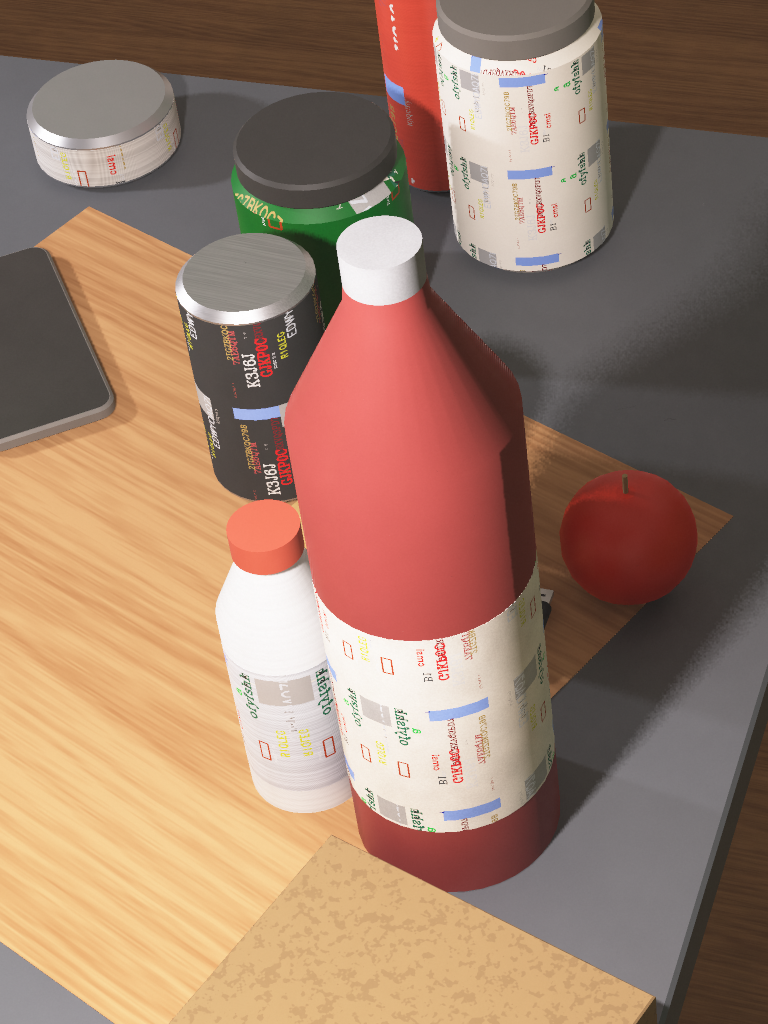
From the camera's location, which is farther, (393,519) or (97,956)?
(97,956)

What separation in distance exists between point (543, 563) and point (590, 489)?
0.060 m

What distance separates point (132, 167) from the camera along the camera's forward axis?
1439mm

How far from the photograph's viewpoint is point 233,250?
3.923 feet

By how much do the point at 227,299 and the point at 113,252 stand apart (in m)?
0.252

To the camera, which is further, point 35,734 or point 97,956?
point 35,734

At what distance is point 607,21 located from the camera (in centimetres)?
281.9

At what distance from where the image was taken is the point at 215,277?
118.3 centimetres

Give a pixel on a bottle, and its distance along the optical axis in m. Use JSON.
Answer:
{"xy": [280, 662], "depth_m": 1.038}

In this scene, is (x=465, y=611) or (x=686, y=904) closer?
(x=465, y=611)

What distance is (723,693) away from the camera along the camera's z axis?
44.43 inches

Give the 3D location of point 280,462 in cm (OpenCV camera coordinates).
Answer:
(-5.0, -2.4, 122.3)

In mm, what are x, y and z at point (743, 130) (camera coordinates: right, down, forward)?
(374, -397, 2649)

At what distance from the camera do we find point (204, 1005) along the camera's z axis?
1009 millimetres

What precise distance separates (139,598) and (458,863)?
0.786ft

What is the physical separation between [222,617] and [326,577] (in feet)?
0.317

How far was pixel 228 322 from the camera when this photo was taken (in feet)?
3.817

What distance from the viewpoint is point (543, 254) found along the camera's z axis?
133.7cm
